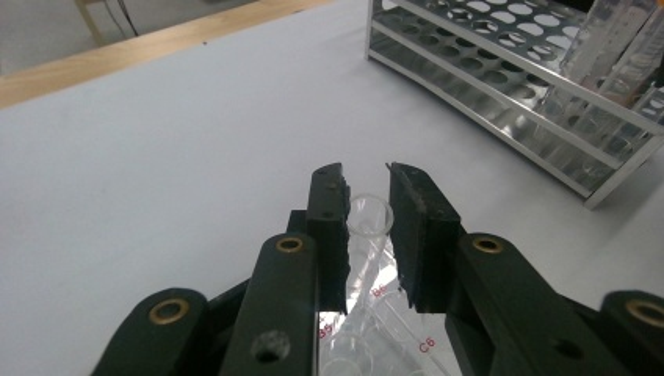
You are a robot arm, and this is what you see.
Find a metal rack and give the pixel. (508, 86)
